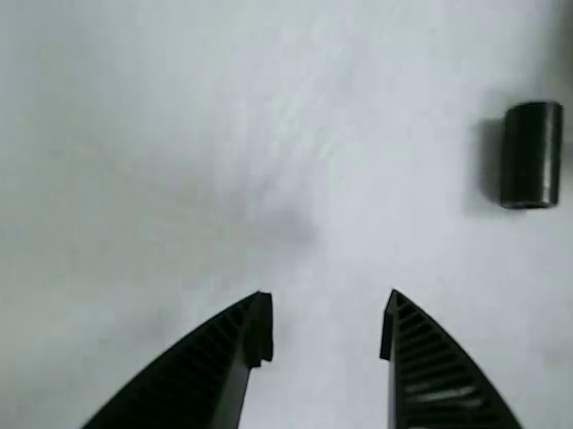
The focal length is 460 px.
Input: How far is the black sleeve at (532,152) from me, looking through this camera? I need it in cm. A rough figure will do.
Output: Roughly 16 centimetres from the viewpoint.
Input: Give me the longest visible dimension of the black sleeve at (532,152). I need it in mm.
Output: I'd guess 37 millimetres.
